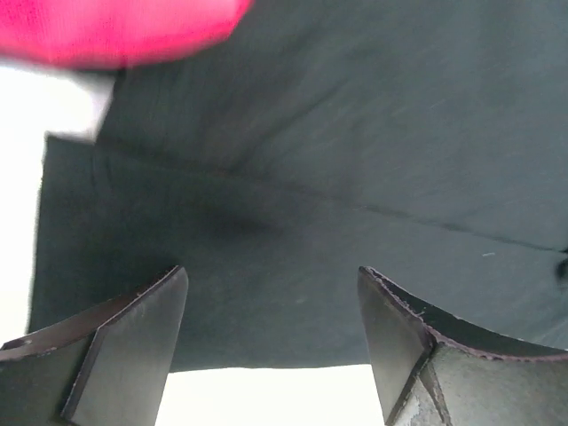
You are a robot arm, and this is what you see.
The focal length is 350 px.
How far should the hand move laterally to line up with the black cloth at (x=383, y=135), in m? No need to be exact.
Right: 0.05m.
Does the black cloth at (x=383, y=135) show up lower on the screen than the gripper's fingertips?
No.
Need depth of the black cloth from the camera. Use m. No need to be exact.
~0.17m.
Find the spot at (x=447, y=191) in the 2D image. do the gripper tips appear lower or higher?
Lower.
